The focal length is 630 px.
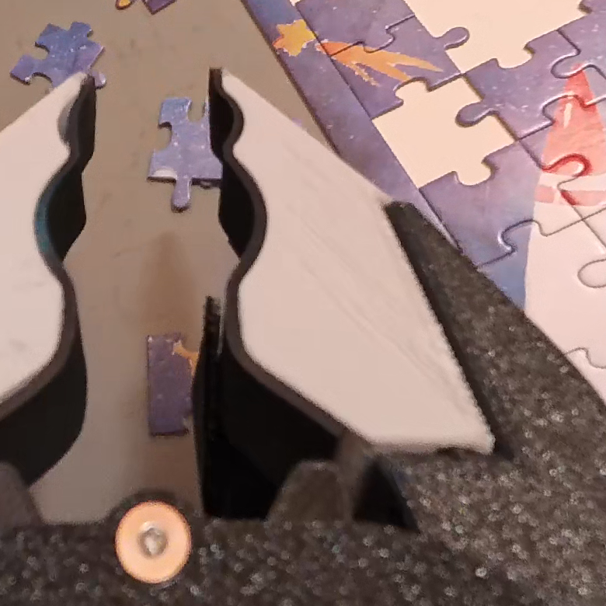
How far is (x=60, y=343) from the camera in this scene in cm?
7.2

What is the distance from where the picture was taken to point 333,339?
8.0 centimetres

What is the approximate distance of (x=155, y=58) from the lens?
213 mm

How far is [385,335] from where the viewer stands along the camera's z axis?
0.266ft

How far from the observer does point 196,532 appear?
5.8cm

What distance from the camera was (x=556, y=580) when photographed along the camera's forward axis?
66 millimetres

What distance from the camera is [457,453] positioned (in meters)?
0.073

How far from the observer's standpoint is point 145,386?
0.188 m
